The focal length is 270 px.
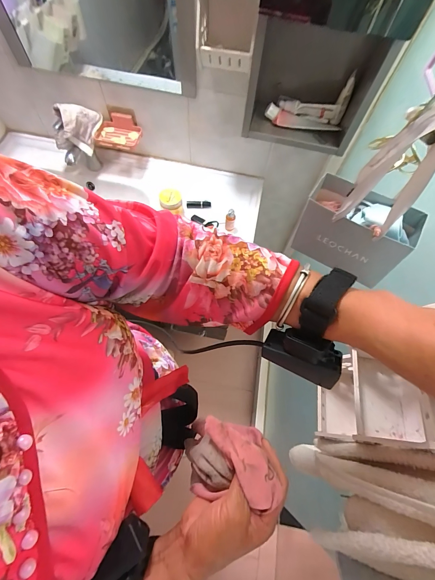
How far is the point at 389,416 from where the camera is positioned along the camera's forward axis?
14.07 inches

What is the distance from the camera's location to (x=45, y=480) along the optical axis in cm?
19.2

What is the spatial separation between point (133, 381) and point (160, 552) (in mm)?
169

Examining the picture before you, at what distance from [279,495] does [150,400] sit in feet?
0.56

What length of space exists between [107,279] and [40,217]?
0.07 metres

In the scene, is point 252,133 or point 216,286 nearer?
point 216,286

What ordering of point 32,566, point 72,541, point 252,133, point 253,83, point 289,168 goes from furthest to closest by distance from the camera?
point 289,168 > point 252,133 > point 253,83 > point 72,541 > point 32,566

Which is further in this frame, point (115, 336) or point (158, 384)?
point (158, 384)

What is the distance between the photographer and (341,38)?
1.780 feet

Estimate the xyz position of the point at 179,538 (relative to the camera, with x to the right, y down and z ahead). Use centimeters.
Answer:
(-3.8, 24.8, 26.7)

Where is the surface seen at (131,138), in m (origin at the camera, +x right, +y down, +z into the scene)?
(-0.258, -0.455, 0.805)

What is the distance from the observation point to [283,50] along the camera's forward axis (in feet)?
1.77

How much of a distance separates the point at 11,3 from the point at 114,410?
3.583 ft

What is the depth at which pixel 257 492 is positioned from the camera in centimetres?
25.2

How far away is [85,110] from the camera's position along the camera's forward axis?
74.0 centimetres

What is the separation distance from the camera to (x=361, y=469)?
31.1cm

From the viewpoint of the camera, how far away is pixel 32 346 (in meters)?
0.19

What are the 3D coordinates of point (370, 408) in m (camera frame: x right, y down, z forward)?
(0.204, 0.157, 0.358)

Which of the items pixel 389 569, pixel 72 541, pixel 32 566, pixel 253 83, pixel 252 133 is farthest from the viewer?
pixel 252 133

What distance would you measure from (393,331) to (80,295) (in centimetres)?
24.6

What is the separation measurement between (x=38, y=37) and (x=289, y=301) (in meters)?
1.14

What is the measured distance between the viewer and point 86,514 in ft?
0.69

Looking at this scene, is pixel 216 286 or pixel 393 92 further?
pixel 393 92
